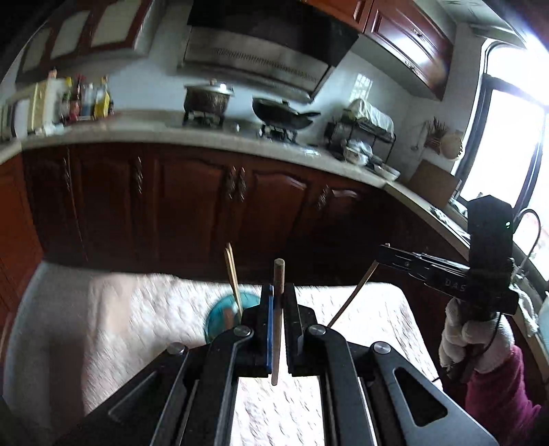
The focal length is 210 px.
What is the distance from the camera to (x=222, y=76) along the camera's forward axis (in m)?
0.975

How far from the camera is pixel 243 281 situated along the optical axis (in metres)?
1.232

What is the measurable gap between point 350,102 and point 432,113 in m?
0.718

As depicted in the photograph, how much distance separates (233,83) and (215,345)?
1375 mm

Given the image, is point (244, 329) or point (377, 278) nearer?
point (244, 329)

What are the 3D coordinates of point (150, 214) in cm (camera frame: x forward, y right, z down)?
(82.3, -55.4, -9.7)

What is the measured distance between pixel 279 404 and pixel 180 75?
151.2 cm

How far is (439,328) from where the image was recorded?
64.6cm

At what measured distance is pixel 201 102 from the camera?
0.759 m

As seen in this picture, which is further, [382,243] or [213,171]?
[382,243]

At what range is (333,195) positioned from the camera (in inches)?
40.33

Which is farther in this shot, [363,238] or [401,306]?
[363,238]

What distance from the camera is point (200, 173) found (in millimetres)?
792

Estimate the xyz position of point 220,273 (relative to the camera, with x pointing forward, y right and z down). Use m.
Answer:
(1.145, -0.303, 0.212)

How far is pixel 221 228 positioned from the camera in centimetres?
97.2

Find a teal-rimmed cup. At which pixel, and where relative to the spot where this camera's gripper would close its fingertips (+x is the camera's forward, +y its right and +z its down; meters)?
(220,316), offset (0.167, -0.083, 0.089)

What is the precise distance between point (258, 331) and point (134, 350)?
368mm

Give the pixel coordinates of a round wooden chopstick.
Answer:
(277,309)

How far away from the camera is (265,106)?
2.864 feet
